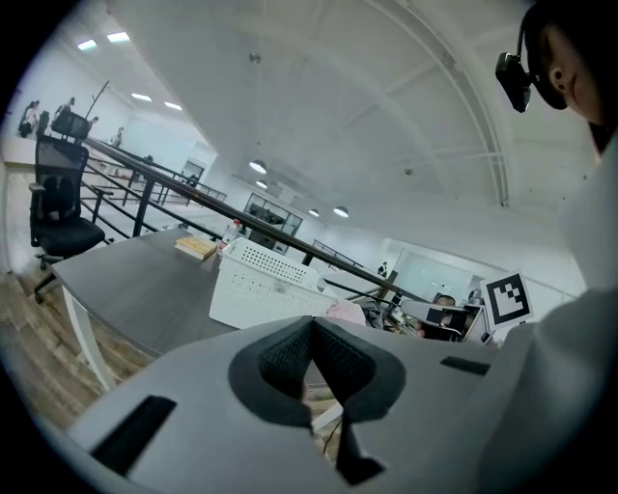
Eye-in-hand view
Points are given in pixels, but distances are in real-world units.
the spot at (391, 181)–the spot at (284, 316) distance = 4.43 m
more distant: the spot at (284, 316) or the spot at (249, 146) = The spot at (249, 146)
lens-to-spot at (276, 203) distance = 6.49 m
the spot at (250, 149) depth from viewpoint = 4.68 m
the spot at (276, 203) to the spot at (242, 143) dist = 2.88 m
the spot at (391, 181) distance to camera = 3.62 m
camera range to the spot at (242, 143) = 4.35 m
